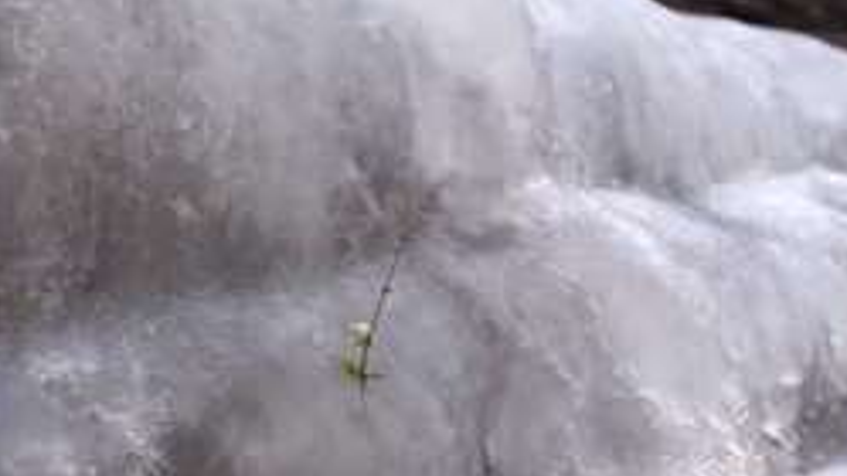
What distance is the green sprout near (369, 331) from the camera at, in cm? Roughly 54.3 centimetres.
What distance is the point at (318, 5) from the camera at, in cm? Roughly 57.1 centimetres.
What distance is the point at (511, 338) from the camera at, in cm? Roughly 59.0 centimetres.
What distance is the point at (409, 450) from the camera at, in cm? Roughly 54.3 centimetres.
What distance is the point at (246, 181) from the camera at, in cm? Roughly 53.5 centimetres.
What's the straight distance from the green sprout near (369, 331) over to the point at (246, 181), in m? It comes to 0.071 metres.
